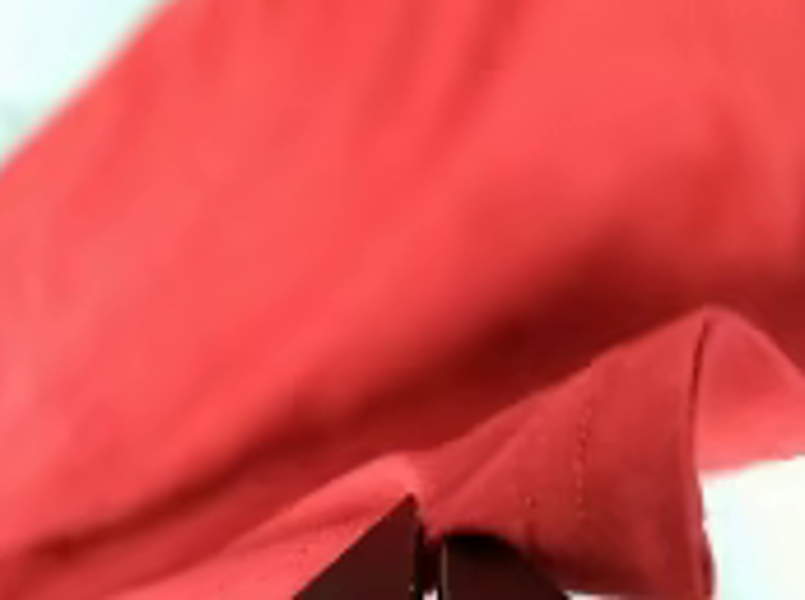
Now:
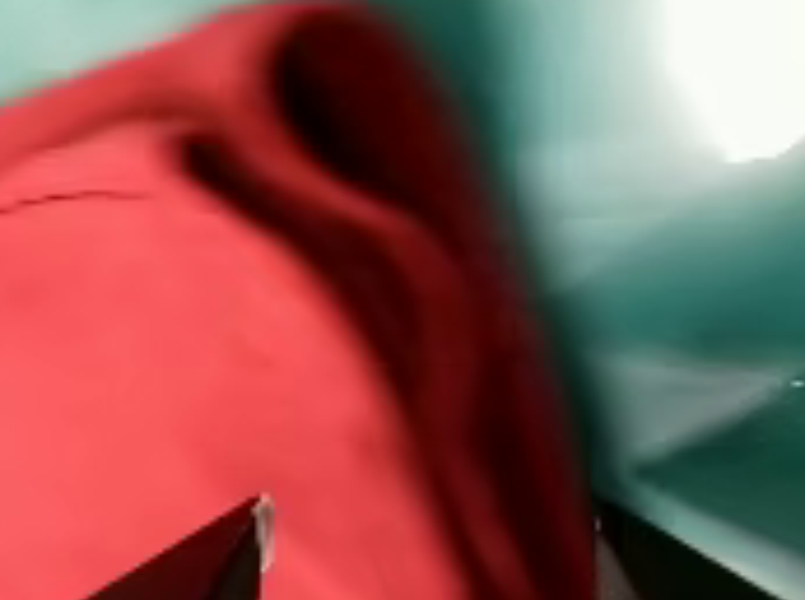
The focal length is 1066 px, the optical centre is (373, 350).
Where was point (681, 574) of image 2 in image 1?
on the gripper
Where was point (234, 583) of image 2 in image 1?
on the gripper
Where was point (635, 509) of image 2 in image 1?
on the gripper
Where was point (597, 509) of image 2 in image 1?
on the gripper
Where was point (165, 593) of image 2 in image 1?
on the gripper
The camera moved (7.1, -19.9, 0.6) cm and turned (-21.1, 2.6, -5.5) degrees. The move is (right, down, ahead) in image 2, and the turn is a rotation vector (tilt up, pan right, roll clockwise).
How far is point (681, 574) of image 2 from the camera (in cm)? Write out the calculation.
Same point in image 1: it moves with the camera, so can't triangulate
Estimated depth ≈ 15.5 cm
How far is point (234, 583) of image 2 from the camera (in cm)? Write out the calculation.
Same point in image 1: it moves with the camera, so can't triangulate
Estimated depth ≈ 17.2 cm
